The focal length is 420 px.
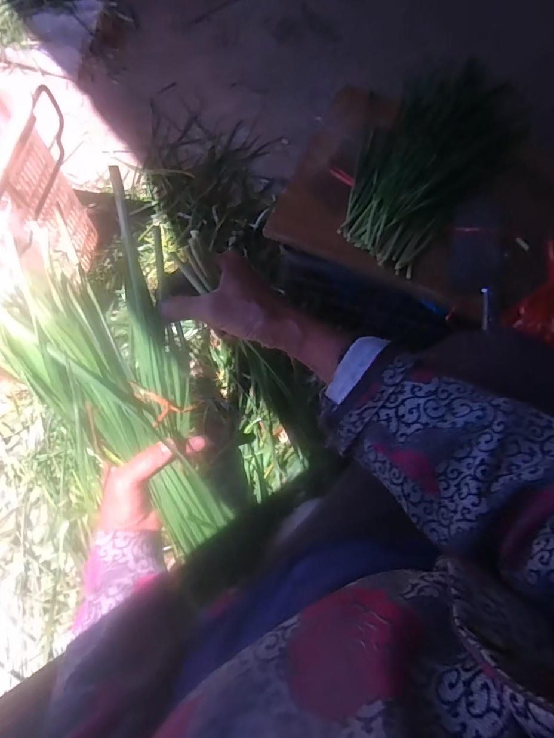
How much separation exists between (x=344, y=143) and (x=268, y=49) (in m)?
0.790

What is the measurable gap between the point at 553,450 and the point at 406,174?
52.6cm

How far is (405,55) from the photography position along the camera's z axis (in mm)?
1190

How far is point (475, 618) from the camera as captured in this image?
0.728 ft

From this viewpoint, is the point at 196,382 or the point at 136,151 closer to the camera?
the point at 196,382

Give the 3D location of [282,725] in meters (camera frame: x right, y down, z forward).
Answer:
(0.003, 0.167, 0.195)

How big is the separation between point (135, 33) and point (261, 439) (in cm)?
134.8

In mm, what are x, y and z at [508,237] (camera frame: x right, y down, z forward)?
(377, -214, 676)

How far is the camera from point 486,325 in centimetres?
62.1

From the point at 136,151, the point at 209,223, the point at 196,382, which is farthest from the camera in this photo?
the point at 136,151

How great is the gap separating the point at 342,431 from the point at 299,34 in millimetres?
1409

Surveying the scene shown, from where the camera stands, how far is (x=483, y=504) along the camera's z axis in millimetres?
294

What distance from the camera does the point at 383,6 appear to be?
4.226ft

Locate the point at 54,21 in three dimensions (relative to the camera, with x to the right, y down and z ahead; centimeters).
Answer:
(-64.7, -101.1, 120.9)

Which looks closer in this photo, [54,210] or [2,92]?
[2,92]

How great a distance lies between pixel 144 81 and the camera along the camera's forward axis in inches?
47.35

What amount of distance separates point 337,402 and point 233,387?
32.0 centimetres

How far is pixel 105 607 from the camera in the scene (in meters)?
0.381

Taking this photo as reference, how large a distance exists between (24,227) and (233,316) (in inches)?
22.26

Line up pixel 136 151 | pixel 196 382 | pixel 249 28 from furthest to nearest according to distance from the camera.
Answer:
pixel 249 28
pixel 136 151
pixel 196 382

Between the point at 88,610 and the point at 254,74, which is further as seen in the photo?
the point at 254,74

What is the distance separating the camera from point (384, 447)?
0.347 m

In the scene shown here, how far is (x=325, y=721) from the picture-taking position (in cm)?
19.1
